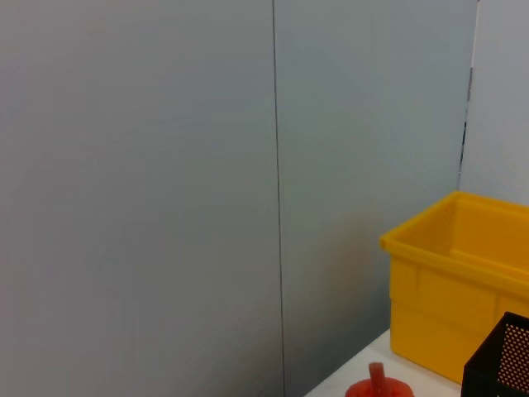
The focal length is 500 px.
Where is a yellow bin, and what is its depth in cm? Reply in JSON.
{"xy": [461, 289], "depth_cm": 37.7}
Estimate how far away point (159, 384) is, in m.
0.363
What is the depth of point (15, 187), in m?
0.255
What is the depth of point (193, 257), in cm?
35.7
